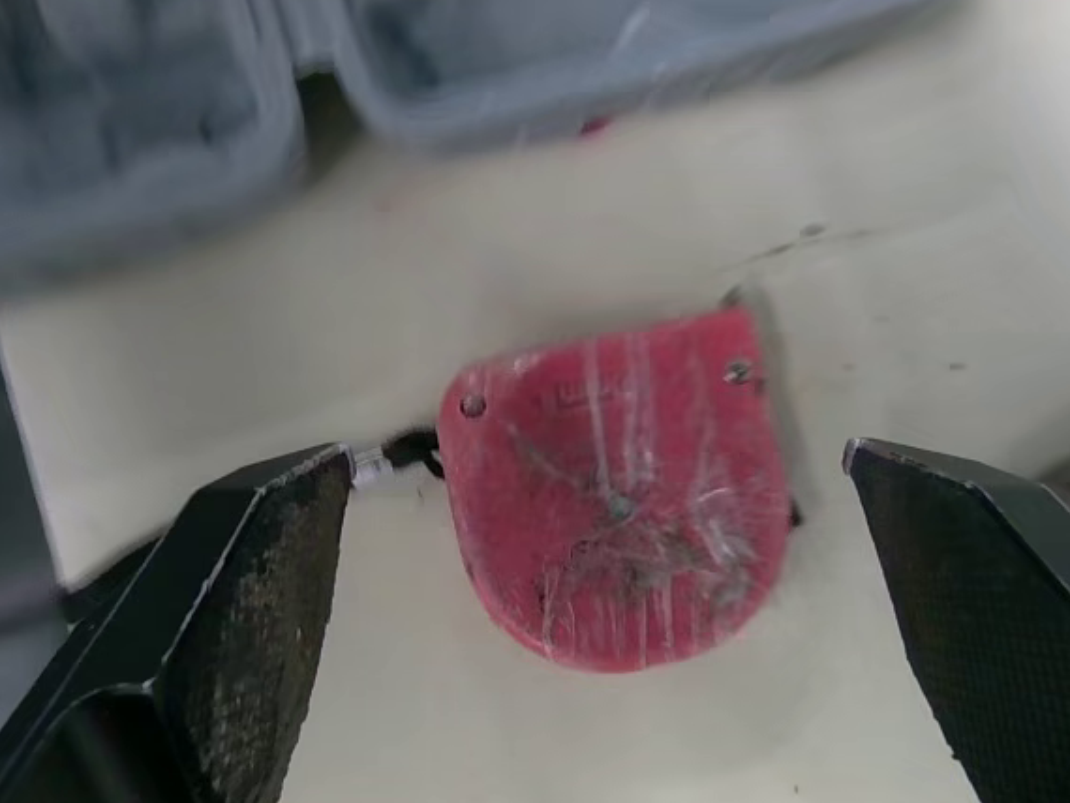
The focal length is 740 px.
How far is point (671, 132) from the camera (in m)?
0.143
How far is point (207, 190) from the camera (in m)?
0.136
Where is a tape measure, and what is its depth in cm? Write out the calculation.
Position in the image: (624, 488)
Edges: (586, 337), (657, 666)
Apparent span = √((657 − 586)² + (666 − 337)²) = 337 px
True span ≈ 5.2 cm
Distance from the camera = focal length × true span / apparent span = 740 × 5.2 / 337 = 11.4 cm
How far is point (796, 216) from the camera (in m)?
0.147
